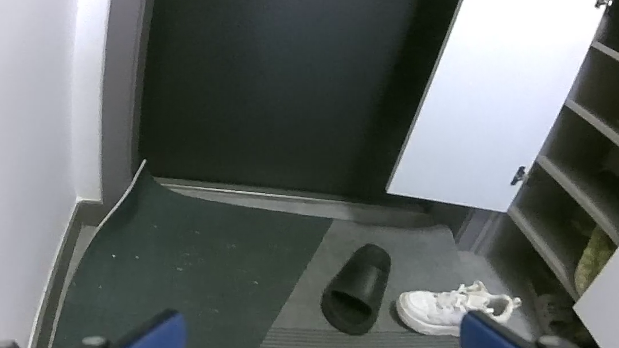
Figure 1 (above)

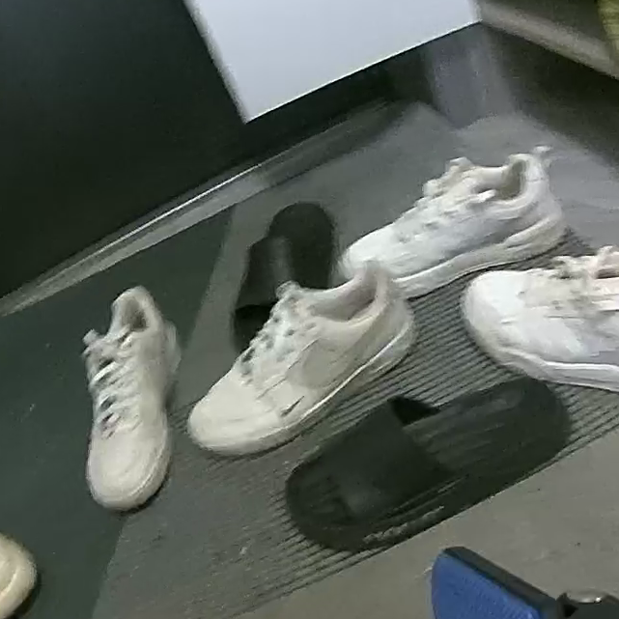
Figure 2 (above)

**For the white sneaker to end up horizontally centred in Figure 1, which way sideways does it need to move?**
Left.

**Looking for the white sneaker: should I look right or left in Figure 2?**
Left.

